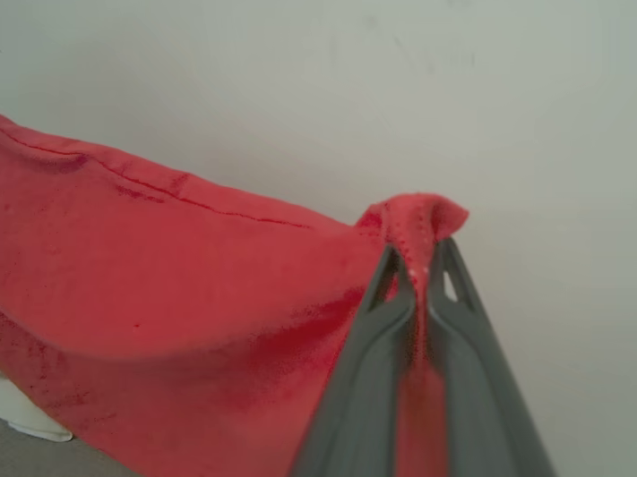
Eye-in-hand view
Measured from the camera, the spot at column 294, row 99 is 28.2 cm away.
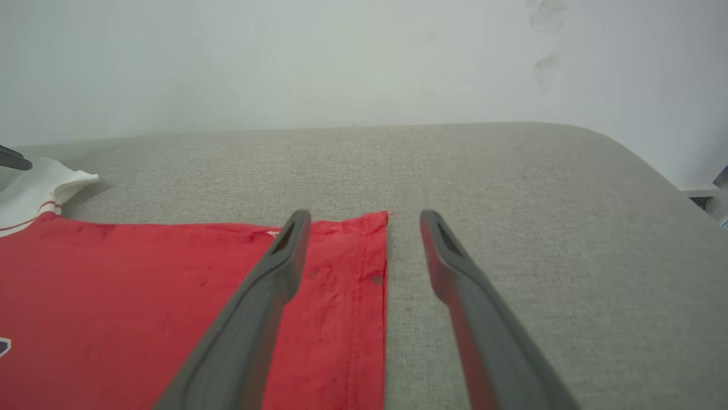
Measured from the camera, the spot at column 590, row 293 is 16.5 cm away.
